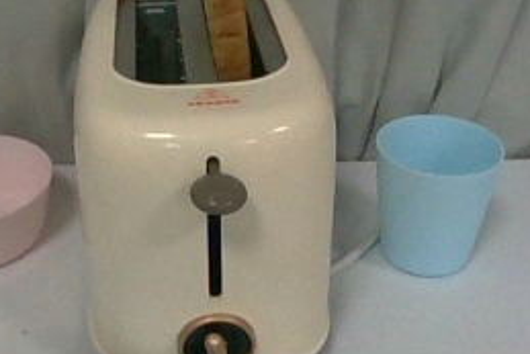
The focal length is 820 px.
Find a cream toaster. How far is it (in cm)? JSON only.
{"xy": [205, 174], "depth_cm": 35.4}
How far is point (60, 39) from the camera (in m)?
0.56
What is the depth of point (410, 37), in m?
0.56
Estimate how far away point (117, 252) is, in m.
0.39
